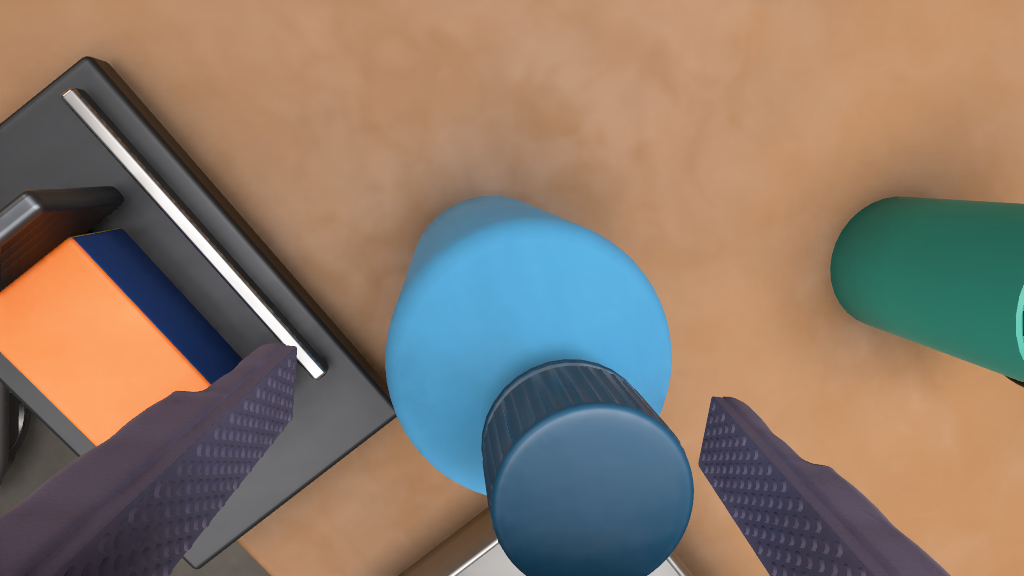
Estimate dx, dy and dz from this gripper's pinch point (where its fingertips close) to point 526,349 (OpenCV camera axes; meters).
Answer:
(0.006, -0.025, -0.073)

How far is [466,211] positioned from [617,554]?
151 millimetres

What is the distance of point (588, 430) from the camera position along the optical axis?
0.318 feet

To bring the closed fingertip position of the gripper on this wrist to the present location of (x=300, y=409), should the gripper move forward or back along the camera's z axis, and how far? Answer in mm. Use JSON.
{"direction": "forward", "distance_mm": 93}

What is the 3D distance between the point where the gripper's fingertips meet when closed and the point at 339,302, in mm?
134

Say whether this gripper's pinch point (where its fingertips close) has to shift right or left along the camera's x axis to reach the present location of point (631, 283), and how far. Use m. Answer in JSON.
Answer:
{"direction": "right", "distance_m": 0.032}

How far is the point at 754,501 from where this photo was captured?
16.6cm

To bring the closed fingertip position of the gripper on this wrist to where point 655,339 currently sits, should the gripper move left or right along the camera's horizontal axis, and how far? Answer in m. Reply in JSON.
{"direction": "right", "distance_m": 0.037}

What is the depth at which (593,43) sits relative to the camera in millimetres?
300

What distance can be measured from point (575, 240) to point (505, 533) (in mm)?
78

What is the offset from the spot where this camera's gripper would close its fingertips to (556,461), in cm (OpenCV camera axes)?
(1.0, -1.1, -10.8)

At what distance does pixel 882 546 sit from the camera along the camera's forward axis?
125 mm

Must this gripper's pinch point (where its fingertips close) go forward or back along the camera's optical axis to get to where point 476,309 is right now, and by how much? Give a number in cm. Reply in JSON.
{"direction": "back", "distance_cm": 6.1}

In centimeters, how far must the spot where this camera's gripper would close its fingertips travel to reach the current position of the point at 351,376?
11.7

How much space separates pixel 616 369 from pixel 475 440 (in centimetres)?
3.3

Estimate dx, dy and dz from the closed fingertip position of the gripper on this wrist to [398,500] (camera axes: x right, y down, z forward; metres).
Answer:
(-0.055, 0.070, 0.125)

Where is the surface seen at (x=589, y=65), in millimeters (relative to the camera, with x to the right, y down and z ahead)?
(36, -103, 302)

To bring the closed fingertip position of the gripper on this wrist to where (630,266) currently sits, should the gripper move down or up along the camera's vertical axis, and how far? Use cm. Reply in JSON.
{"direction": "up", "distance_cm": 4.3}

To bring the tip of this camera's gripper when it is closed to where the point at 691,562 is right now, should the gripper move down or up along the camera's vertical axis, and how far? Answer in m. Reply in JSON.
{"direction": "down", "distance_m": 0.112}

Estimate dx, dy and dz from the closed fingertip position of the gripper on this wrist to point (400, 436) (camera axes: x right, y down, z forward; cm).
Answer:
(-5.2, 3.6, 11.9)
